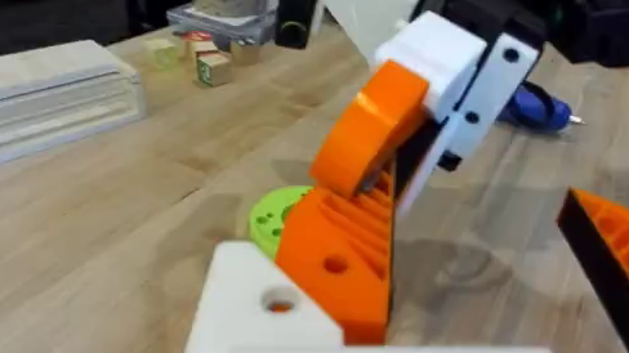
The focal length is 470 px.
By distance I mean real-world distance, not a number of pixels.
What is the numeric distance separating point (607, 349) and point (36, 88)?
54.5 centimetres

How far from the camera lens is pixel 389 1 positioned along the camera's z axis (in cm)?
26.3

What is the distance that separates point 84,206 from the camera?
1.347ft

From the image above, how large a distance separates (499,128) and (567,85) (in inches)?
8.66

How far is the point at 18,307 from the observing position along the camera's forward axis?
32.7 cm

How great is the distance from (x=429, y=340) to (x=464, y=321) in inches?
1.36

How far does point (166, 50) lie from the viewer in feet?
2.026

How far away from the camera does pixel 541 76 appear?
2.385 feet

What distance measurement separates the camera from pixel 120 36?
2890 millimetres

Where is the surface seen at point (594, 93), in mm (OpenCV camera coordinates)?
(426, -127, 691)

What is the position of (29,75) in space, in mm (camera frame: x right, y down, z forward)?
(-277, -98, 477)

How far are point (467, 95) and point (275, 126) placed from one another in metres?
0.337

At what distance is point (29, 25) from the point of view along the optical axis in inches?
113.66

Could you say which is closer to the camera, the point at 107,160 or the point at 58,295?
the point at 58,295

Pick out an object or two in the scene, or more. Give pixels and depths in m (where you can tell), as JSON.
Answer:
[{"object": "screwdriver", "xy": [534, 106], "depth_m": 0.558}, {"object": "orange fin", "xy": [346, 258]}, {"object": "plain white holder", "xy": [40, 93], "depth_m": 0.473}, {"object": "green disc", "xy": [277, 217]}]

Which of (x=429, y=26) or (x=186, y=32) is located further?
(x=186, y=32)

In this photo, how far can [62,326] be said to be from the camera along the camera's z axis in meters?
0.317

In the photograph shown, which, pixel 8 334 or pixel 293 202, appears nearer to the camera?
pixel 8 334
